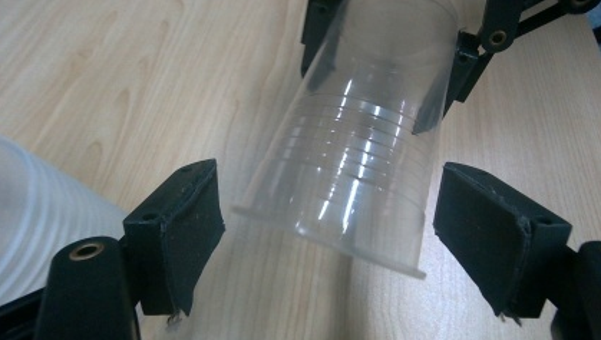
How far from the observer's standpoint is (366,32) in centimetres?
11.3

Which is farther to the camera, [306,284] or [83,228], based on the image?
[306,284]

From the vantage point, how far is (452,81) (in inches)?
4.67

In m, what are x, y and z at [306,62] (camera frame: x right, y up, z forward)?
(0.003, 0.048, 0.138)

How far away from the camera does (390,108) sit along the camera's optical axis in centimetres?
10.2

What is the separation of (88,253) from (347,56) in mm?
96

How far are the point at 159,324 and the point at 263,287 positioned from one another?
56mm

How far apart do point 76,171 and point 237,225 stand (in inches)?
4.88

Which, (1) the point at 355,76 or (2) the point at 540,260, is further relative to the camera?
(1) the point at 355,76

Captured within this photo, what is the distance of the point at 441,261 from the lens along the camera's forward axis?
164 millimetres

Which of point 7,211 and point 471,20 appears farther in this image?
point 471,20

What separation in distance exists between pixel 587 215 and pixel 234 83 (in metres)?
0.236

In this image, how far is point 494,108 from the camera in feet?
0.682

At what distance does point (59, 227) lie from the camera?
0.107 metres

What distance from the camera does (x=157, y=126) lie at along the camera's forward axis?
224 mm

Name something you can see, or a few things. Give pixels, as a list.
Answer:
- see-through cup (355, 171)

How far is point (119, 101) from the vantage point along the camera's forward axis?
0.240 metres

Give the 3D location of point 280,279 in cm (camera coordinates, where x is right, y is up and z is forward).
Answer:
(-1.1, -5.8, 16.6)
